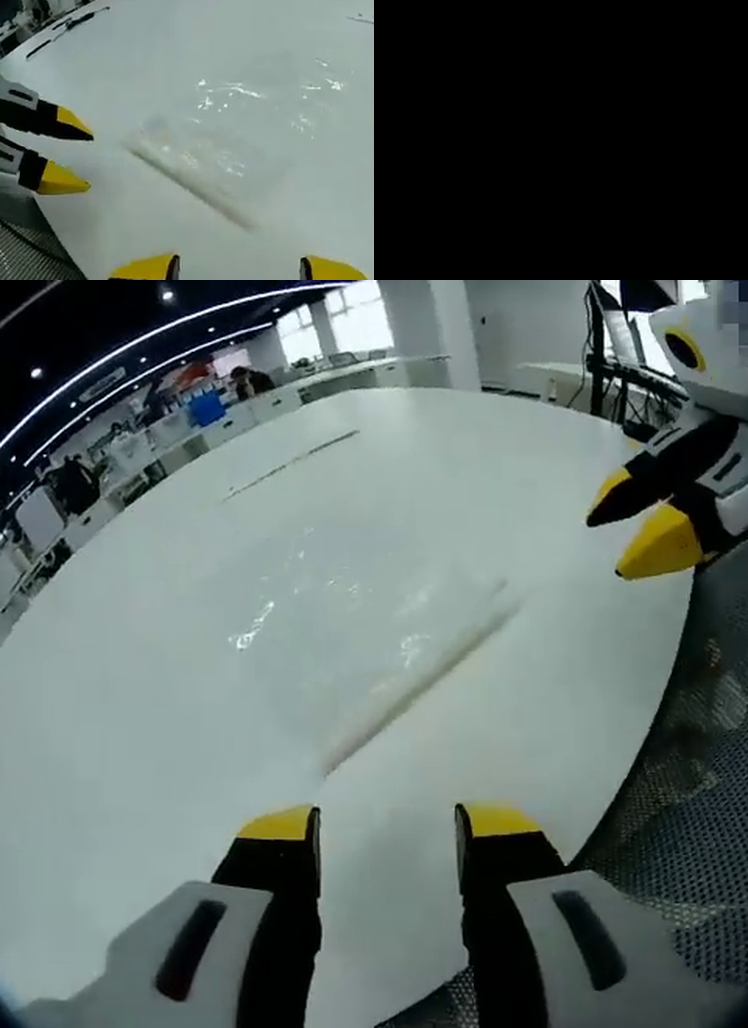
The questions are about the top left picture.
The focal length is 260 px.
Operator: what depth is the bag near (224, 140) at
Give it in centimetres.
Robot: approximately 26.1 centimetres
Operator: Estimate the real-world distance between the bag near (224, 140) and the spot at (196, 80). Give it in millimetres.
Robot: approximately 131 millimetres
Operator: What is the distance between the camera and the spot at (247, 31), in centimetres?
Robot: approximately 44.5 centimetres
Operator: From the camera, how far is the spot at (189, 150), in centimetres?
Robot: approximately 26.4 centimetres
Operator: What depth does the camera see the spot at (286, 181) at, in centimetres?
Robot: approximately 20.5 centimetres
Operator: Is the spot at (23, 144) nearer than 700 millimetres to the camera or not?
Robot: yes
